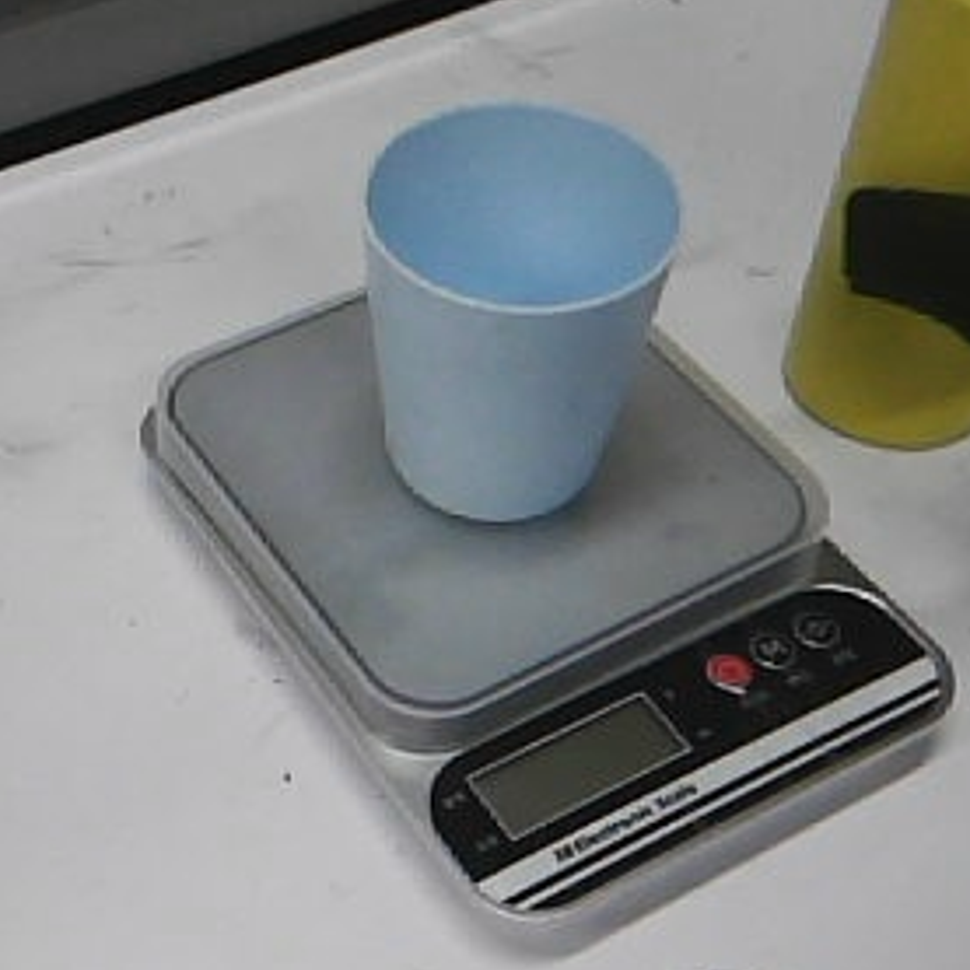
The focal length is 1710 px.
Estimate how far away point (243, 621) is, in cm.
47.8
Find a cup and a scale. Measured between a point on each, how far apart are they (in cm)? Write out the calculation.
Cup: pixel (520, 222), depth ≈ 43.8 cm
Scale: pixel (614, 695), depth ≈ 43.6 cm
Gap in the image plane ≈ 12.3 cm
Depth gap = 43.8 − 43.6 = 0.2 cm
Straight-line distance = √(gap in the image plane² + depth gap²) = √(12.3² + 0.2²) = 12.3 cm
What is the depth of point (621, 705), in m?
0.434
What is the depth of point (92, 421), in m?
0.528
